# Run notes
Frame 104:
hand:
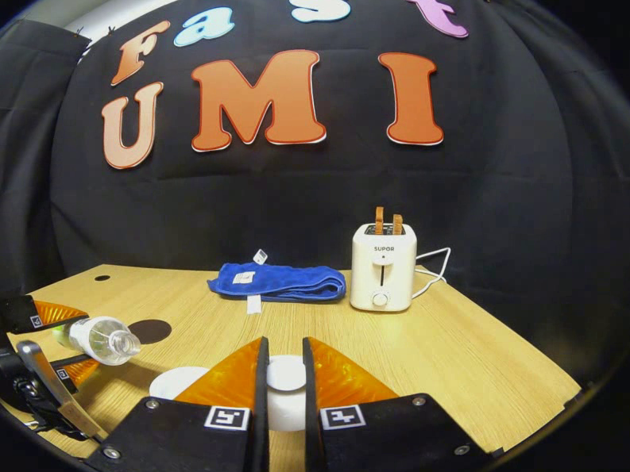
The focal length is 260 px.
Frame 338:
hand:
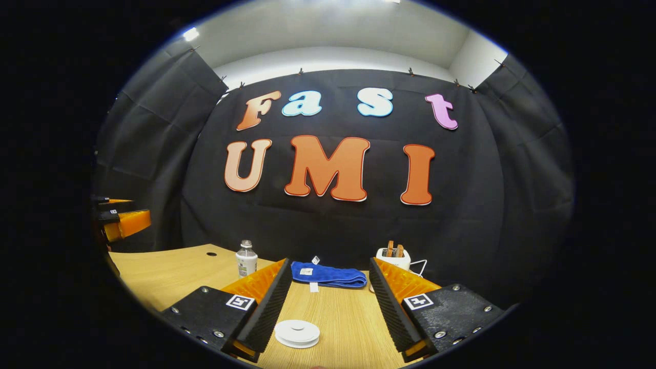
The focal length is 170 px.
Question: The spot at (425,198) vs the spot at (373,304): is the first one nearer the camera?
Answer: No.

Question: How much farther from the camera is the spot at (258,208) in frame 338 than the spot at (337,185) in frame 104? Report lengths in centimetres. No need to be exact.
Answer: 13 cm.

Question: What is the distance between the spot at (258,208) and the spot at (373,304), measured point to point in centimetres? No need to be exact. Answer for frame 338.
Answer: About 66 cm.

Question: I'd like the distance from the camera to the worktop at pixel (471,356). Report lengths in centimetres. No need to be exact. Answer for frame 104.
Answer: About 27 cm.

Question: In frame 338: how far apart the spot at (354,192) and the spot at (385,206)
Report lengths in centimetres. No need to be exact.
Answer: About 14 cm.

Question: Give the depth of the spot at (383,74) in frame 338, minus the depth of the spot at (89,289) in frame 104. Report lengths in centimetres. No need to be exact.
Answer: 27 cm.

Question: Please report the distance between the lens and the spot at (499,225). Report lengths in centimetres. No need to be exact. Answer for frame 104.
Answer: About 54 cm.

